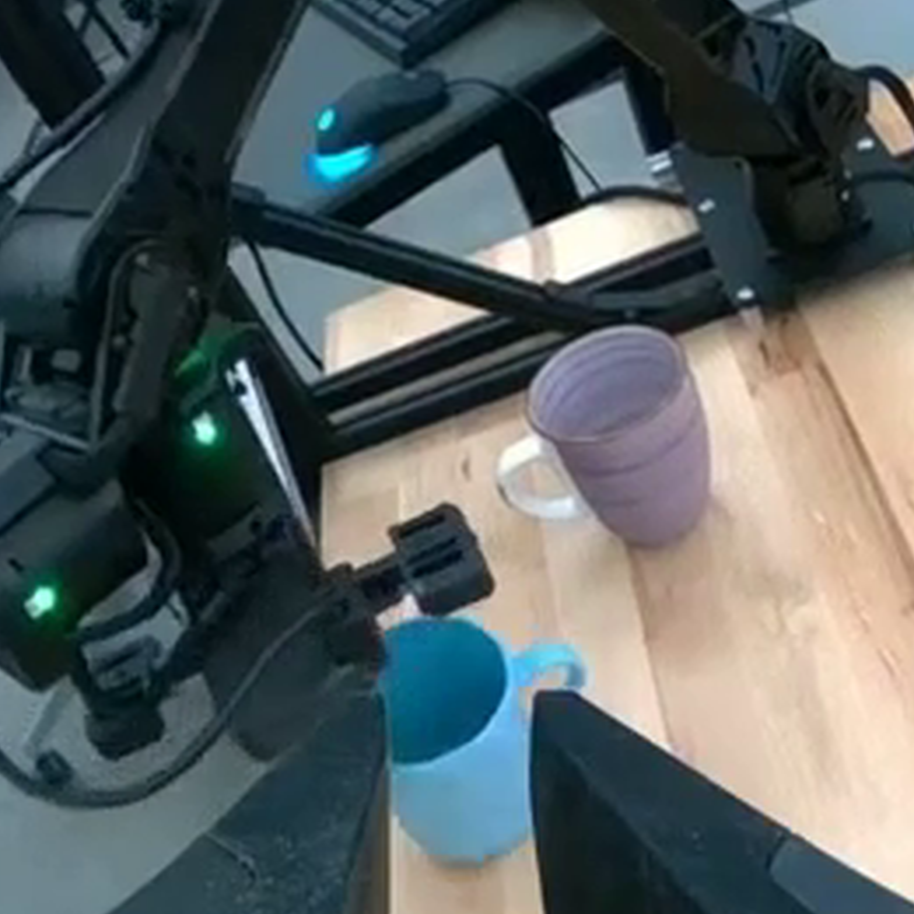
Find the true width of the light purple mug at 618,411. In inches, please. No need to be exact. ~4 in.
Is the blue mug at 478,782 nearer the camera than the handle at 555,509, or is it the reverse? The blue mug.
how far away is the light purple mug at 618,411 from the camera in this shot
In inches, please. No need to be exact. ~24 in.
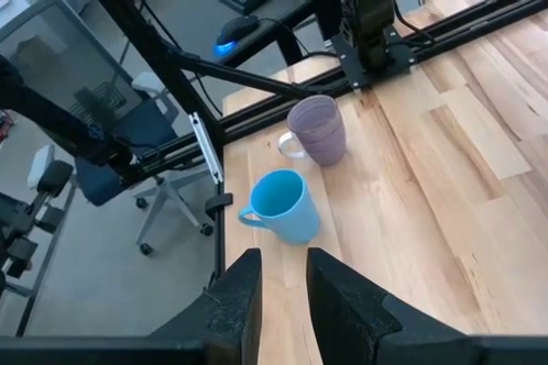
Find the true width of the blue mug at 294,218. In inches, please. No need to be exact. ~4 in.
Is the handle at 289,136 nearer the camera than the blue mug at 294,218, or is it the reverse? The blue mug.
how far away is the light purple mug at 316,125 from the camera in this shot
In inches, please. No need to be exact. ~24 in.
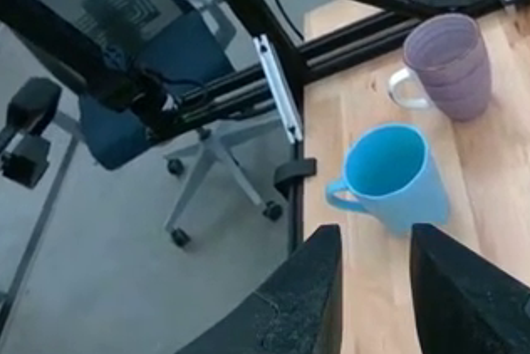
how far away is the blue mug at 394,170 from the camera in this shot
In inches, please. No need to be exact. ~22 in.
